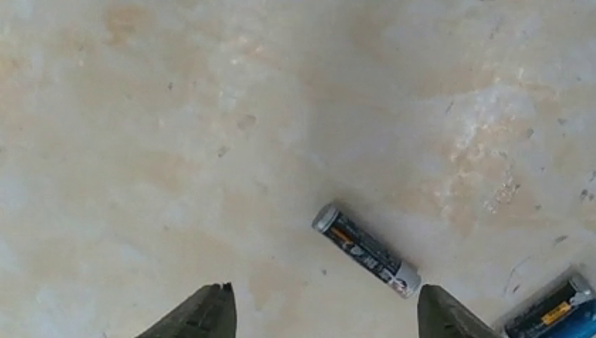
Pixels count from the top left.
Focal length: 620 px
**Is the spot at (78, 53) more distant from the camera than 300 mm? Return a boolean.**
False

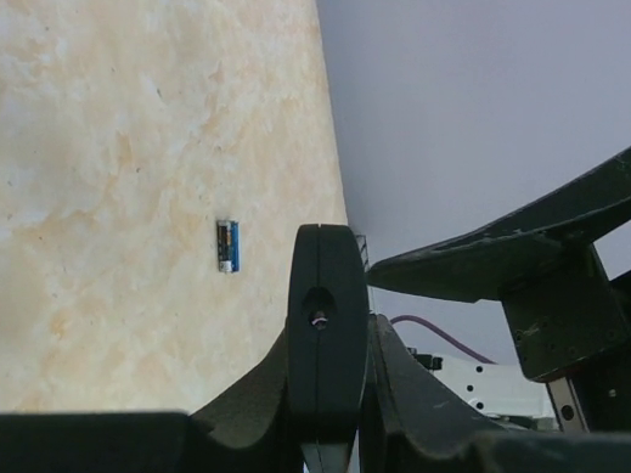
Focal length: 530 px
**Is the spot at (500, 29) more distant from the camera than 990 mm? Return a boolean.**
False

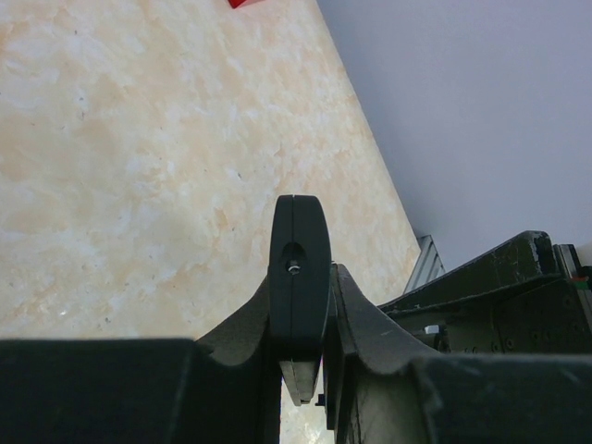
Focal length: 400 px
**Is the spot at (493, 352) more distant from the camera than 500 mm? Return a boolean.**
False

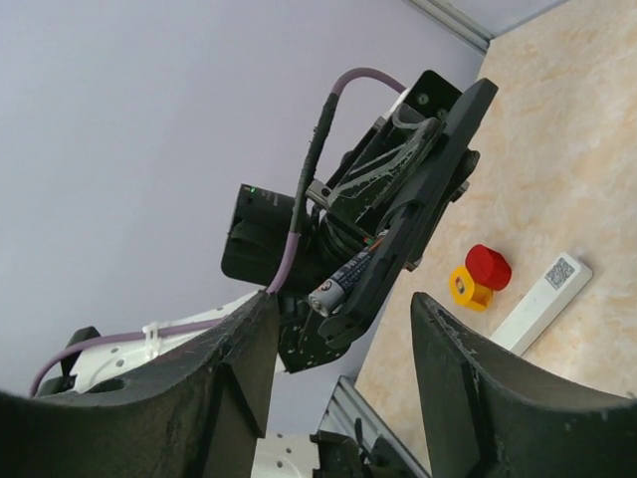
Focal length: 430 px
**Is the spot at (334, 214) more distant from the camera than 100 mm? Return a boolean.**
True

